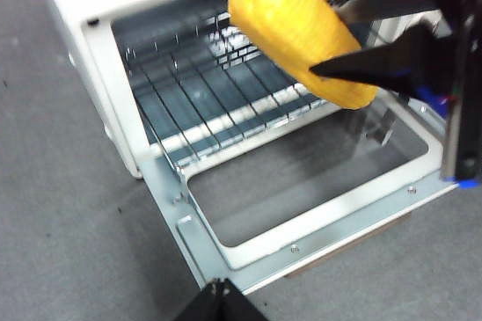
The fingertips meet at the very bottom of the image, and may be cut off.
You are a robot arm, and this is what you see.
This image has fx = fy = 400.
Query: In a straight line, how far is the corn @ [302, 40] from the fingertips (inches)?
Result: 8.7
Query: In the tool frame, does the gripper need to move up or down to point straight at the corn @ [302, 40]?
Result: up
